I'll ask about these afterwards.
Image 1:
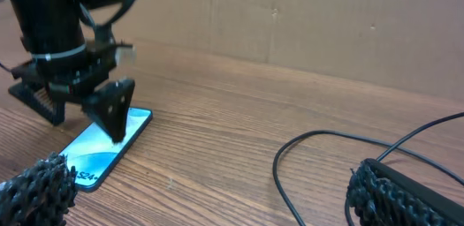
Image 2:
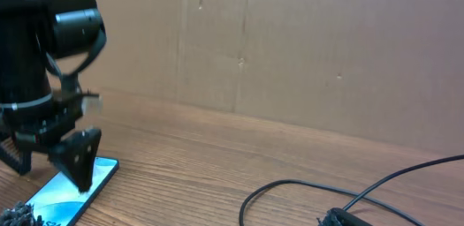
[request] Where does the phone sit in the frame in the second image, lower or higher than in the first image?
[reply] lower
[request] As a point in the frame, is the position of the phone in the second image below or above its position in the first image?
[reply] below
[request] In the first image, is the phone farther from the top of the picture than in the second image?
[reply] no
